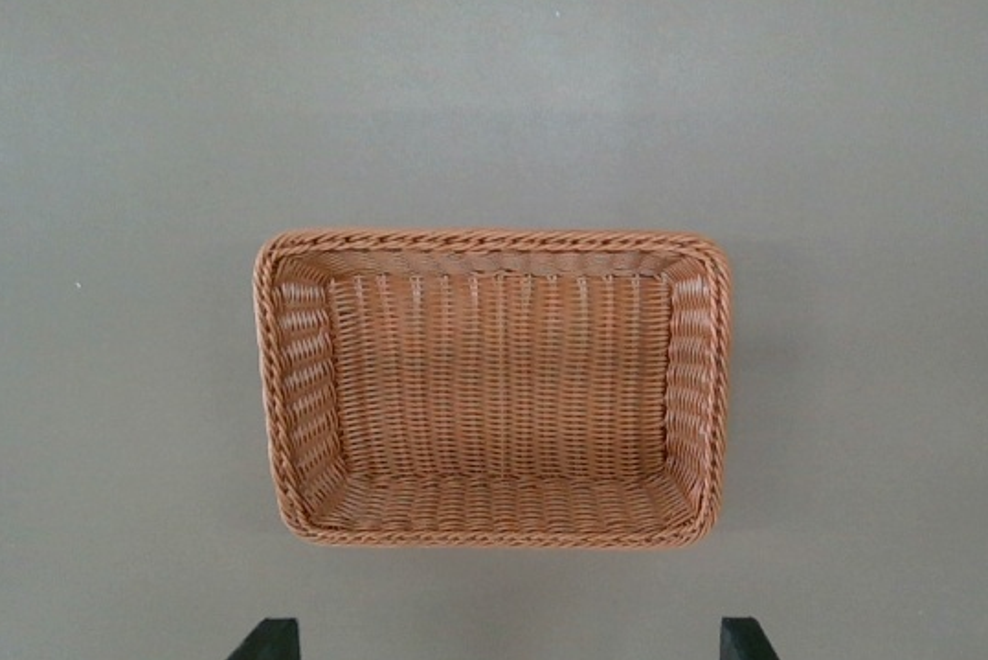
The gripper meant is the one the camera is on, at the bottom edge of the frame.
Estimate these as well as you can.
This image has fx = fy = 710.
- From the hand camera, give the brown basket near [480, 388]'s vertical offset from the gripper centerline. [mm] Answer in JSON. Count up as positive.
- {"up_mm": 5}
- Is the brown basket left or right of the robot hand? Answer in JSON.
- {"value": "left"}
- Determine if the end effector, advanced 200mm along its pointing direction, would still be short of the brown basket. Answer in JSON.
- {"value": true}
